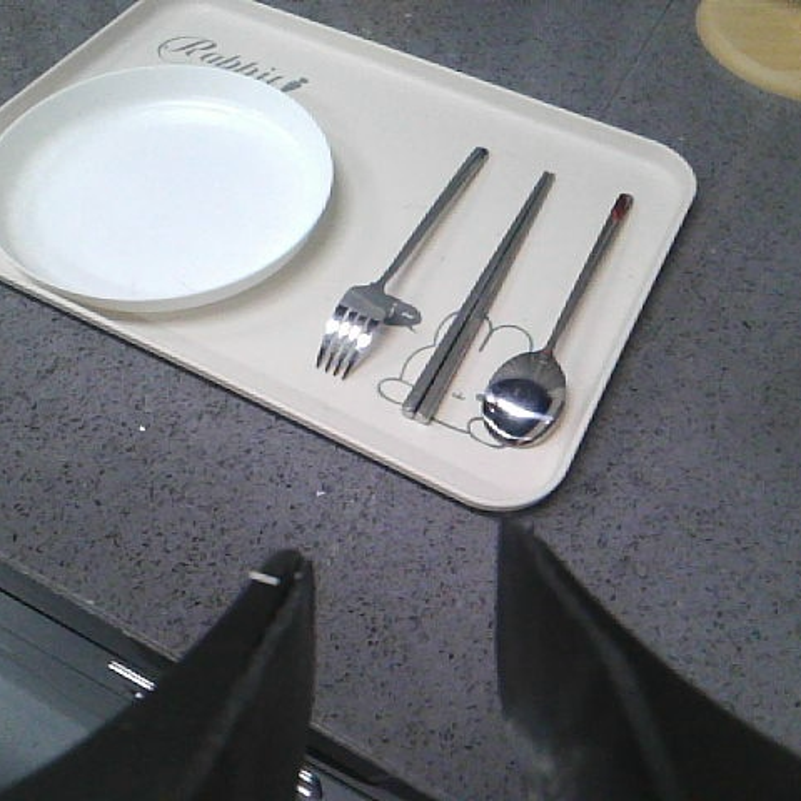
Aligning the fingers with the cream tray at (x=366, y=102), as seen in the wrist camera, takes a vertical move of 53 millimeters up.
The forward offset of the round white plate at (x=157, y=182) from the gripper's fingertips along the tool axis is 370 millimeters.
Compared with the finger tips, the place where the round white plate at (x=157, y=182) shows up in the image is higher.
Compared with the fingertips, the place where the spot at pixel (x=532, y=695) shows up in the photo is lower.
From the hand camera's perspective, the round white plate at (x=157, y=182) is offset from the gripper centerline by 13 millimeters up.
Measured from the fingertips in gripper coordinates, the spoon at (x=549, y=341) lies 72 millimeters to the right, 53 millimeters down and 291 millimeters forward.
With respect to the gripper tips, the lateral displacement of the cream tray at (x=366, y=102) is 23 millimeters to the left.
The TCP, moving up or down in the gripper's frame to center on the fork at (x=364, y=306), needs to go 38 millimeters down.
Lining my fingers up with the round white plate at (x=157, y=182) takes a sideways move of 137 millimeters to the left.
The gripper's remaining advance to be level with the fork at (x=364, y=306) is 301 millimeters.
